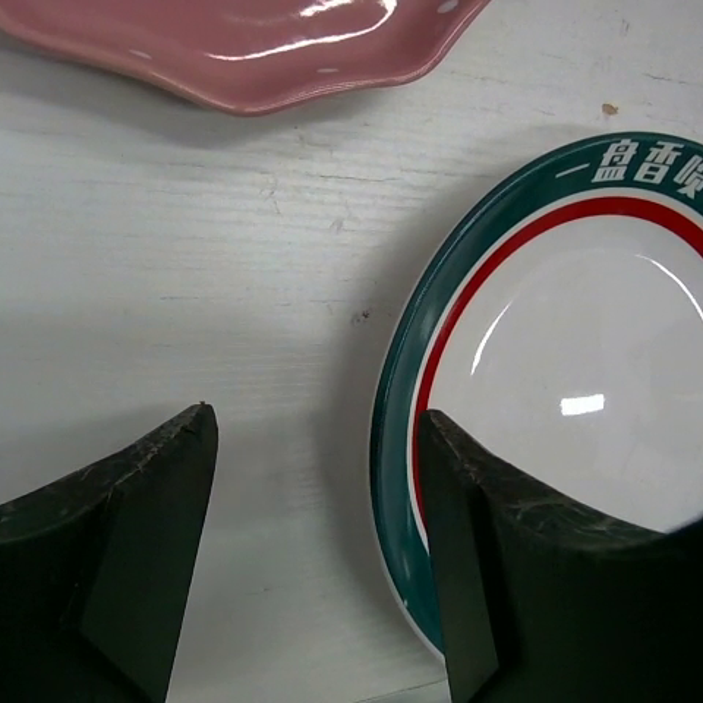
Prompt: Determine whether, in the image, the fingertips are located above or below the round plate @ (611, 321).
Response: below

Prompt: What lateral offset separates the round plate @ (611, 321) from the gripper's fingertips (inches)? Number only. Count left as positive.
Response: -4.2

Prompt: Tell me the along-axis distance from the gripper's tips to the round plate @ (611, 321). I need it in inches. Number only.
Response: 2.5

